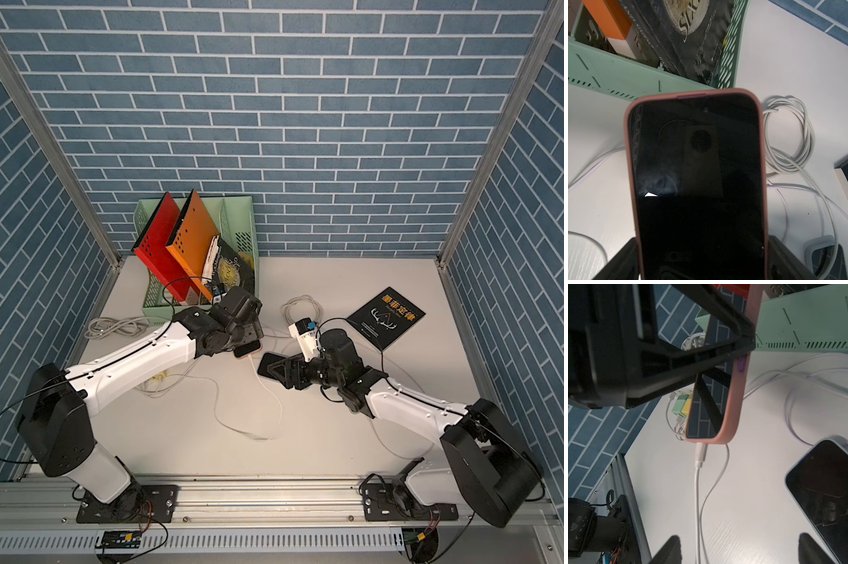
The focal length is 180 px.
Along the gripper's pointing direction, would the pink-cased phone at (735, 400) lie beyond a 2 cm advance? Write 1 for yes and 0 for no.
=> 1
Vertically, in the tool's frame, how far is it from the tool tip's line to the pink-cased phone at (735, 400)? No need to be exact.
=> 5 cm up
